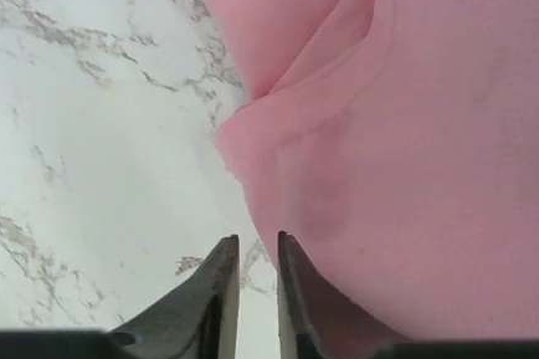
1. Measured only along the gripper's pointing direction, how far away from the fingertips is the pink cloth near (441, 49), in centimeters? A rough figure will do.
It's 6cm.
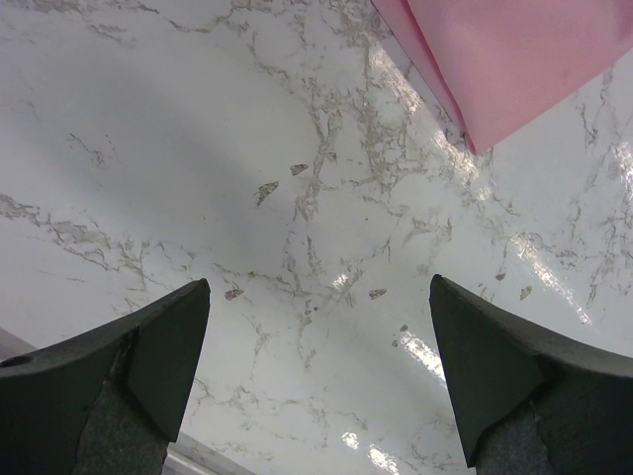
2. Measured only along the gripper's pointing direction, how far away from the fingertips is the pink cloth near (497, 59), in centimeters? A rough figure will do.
It's 11cm.
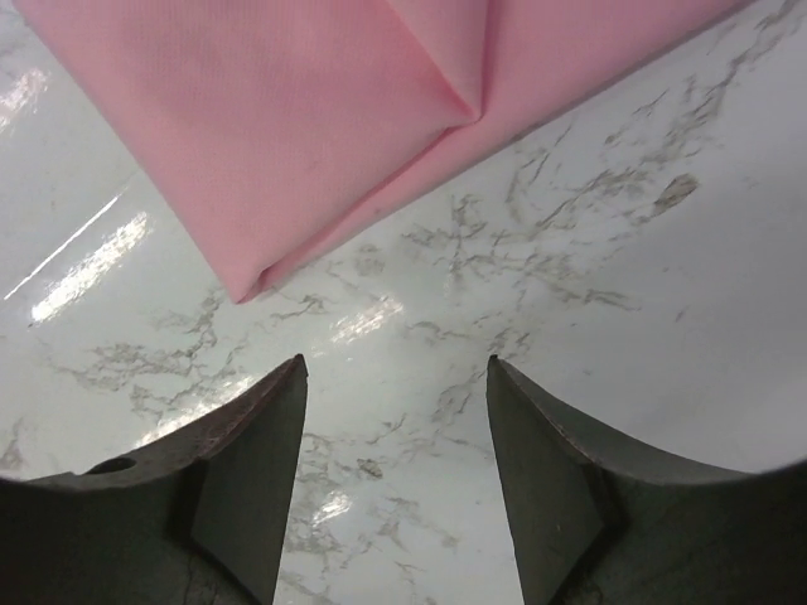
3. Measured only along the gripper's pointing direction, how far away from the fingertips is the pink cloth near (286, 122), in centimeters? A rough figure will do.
It's 7cm.
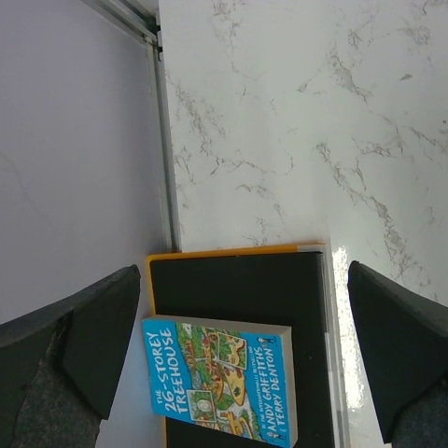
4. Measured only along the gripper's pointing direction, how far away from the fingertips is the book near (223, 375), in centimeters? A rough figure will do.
It's 6cm.
